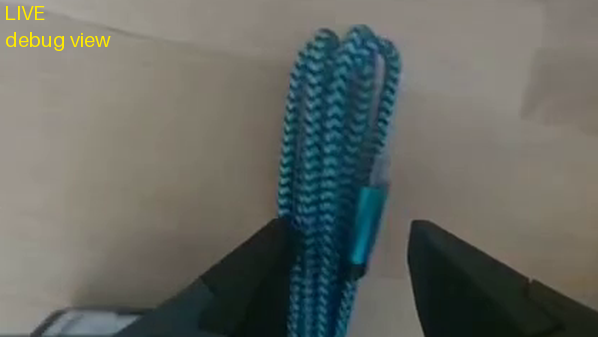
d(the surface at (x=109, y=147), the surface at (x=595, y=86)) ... 11.6 cm
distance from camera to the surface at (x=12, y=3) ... 10.4 cm
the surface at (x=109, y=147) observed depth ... 10.9 cm
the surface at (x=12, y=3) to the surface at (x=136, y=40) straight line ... 2.8 cm
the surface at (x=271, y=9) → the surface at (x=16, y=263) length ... 8.6 cm
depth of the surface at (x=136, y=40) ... 10.6 cm
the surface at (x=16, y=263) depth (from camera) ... 11.4 cm
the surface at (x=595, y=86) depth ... 10.8 cm
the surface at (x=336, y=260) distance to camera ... 10.5 cm
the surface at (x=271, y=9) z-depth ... 10.5 cm
